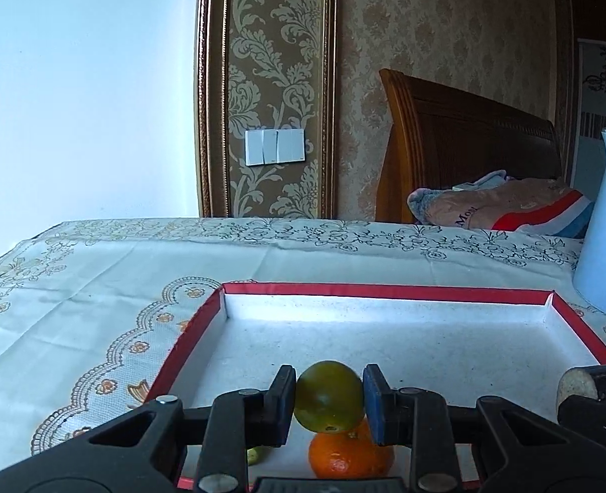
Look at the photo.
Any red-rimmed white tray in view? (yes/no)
Yes
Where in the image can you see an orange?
<351, 454>
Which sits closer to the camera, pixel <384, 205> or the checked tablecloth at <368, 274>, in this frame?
I'd need a view that shows the checked tablecloth, and this one doesn't.
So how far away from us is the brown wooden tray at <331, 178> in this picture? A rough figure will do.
I don't see the brown wooden tray anywhere in the frame.
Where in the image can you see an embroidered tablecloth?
<59, 301>
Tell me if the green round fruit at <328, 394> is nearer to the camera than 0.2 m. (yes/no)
Yes
